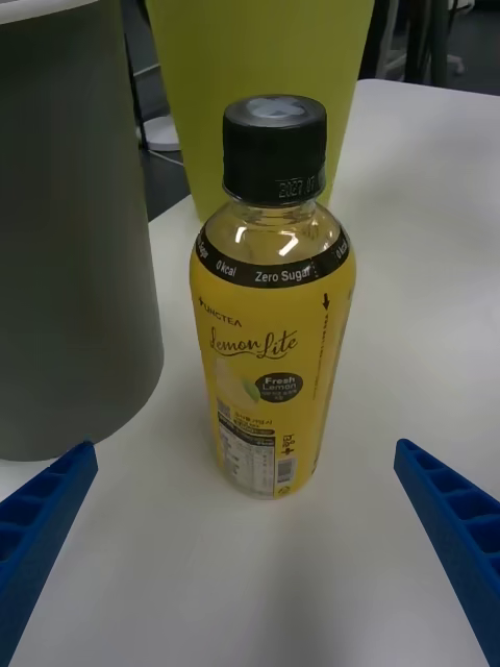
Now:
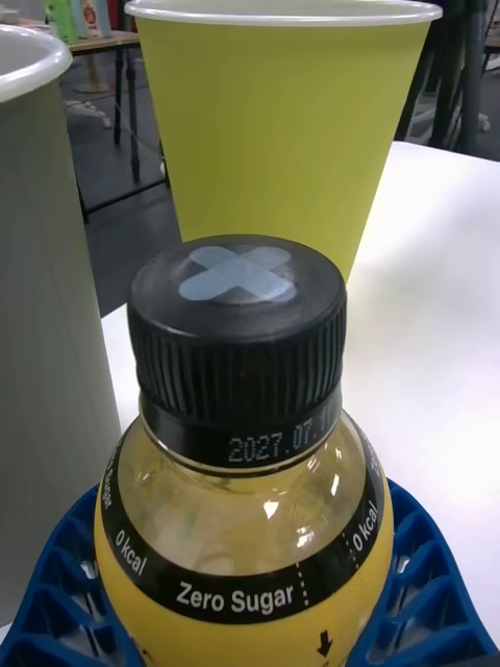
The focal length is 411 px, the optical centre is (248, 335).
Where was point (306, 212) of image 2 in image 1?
hidden
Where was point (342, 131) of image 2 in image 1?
[316, 44]
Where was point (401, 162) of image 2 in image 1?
[373, 99]
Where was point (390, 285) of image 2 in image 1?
[365, 199]
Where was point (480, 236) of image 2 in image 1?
[444, 157]
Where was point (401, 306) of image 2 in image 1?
[375, 215]
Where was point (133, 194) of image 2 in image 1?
hidden
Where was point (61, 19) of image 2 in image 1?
out of view
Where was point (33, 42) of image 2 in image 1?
out of view
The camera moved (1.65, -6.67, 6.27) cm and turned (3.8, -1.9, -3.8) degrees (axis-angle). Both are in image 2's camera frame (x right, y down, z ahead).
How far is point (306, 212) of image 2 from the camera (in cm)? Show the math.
In image 1: hidden, so can't triangulate
Depth by eye ≈ 29.2 cm
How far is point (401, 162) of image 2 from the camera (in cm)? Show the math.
In image 1: (373, 99)
Lens distortion: small
Corrected for the turn = (373, 99) rotated by (-3.8, 1.9, 3.8) degrees = (398, 140)
Shift in y = 140 − 162 = -22 px
Pixels from centre = 140 − 335 = -195 px
Depth = (focal length × move down − pixels from centre × move ahead) ÷ shift = (411 × (-6.67) − (-195) × 6.27) ÷ (-22) = (-2741.37 − (-1222.65)) ÷ (-22) = -1518.72 ÷ (-22) = 69.0 cm
